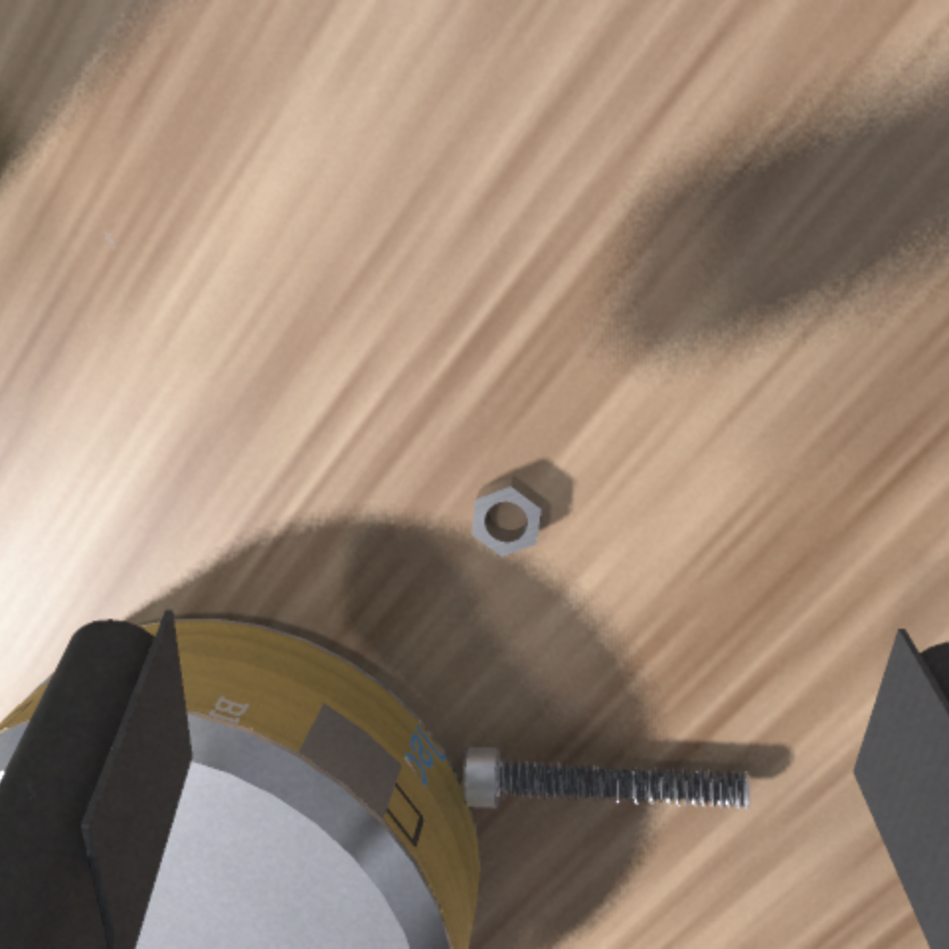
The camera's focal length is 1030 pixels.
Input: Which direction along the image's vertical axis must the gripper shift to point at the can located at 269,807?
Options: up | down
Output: down
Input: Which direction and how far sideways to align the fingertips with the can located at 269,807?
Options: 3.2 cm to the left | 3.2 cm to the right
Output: 3.2 cm to the left
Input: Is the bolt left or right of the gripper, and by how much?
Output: 1.4 cm to the right.
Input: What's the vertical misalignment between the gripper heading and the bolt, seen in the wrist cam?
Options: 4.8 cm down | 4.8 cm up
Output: 4.8 cm down
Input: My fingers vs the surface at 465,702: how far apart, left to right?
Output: 0.6 cm to the left.
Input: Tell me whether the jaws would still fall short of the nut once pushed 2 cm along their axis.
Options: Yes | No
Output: Yes
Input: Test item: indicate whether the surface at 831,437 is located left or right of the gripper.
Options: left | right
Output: right
